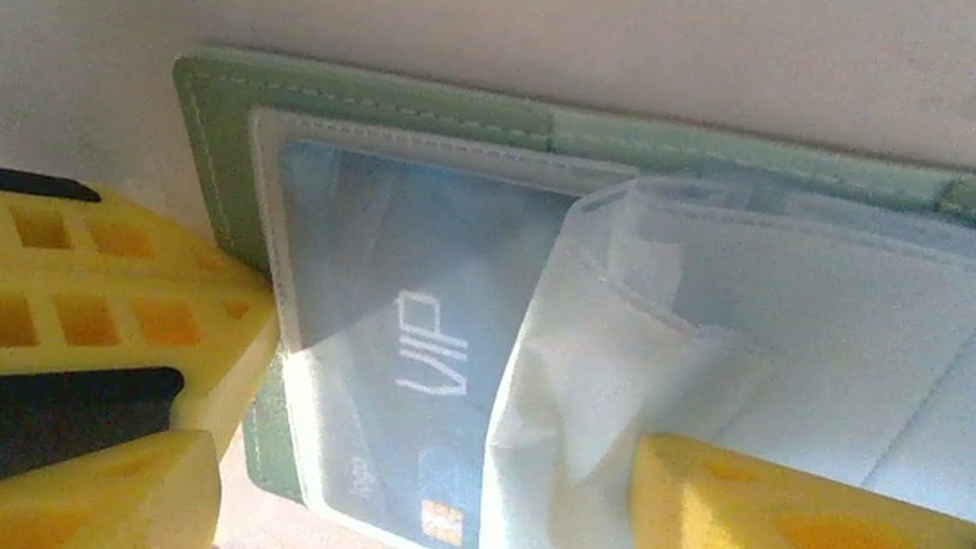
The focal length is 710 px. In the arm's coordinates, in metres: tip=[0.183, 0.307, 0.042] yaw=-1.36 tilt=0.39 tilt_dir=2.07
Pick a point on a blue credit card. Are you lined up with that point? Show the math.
Blue credit card: at (415, 360)
Spot straight below the gripper: (477, 353)
Offset right in the picture ≈ -0.010 m
Offset up in the picture ≈ -0.005 m
Picture right, in the arm's axes = (cos(yaw), sin(yaw)) = (cos(-1.36), sin(-1.36)) = (0.209, -0.978)
Picture up, in the arm's axes = (-sin(yaw), cos(yaw)) = (0.978, 0.209)
Move = offset right × picture right + offset up × picture up = -0.010 × (0.209, -0.978) + (-0.005) × (0.978, 0.209) = (-0.007, 0.009) m
Goal = tip + move = (0.183, 0.307) + (-0.007, 0.009) = (0.176, 0.316) m
Length of the move = √((-0.007)² + 0.009²) = 0.011 m
Lined up (within 0.02 m)? 0.011 < 0.02, so yes
